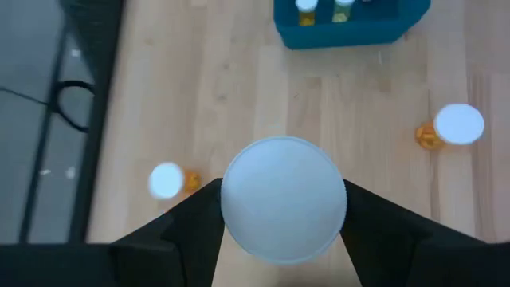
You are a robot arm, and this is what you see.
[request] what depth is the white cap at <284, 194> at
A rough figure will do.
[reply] 9 centimeters
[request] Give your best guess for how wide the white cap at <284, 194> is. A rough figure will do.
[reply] 4 centimeters
